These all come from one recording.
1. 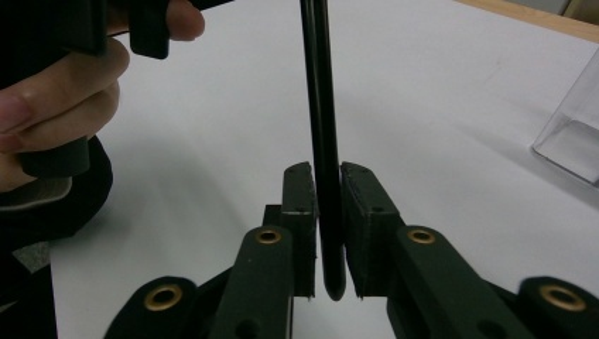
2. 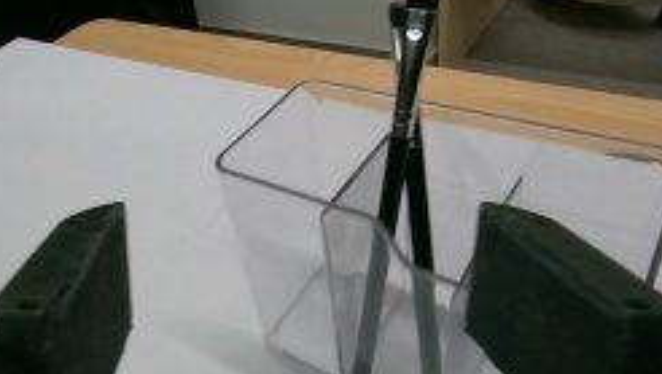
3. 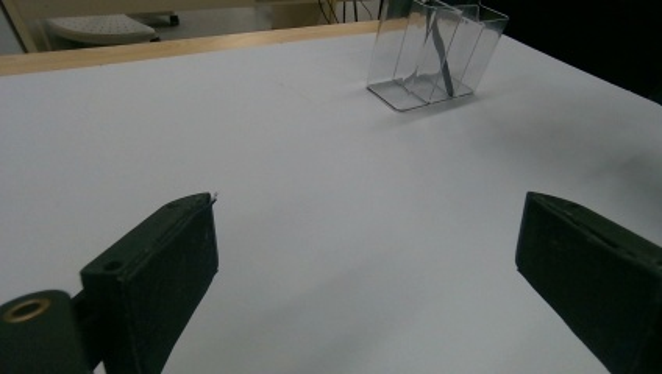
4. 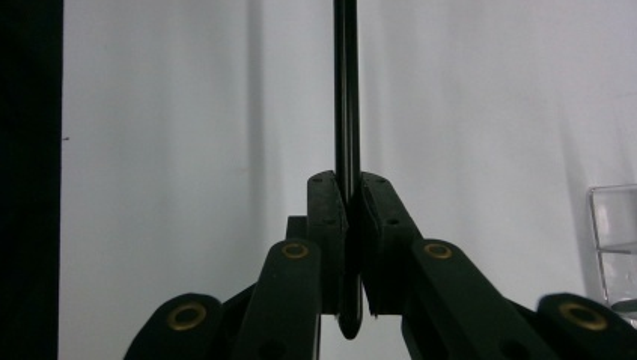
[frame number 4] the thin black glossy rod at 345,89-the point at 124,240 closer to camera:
thin black glossy rod at 345,89
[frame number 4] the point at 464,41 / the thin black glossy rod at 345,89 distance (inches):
6.5
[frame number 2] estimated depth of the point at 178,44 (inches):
21.7
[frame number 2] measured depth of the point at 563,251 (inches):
3.5
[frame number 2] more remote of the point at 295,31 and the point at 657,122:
point at 295,31
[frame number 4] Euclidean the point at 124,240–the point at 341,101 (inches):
4.4
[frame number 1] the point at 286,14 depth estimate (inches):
16.3
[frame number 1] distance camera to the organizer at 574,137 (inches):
7.6
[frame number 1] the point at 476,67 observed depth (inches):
11.7
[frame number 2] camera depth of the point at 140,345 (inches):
10.1
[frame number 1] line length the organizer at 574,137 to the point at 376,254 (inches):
8.0
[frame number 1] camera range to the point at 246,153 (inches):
9.5
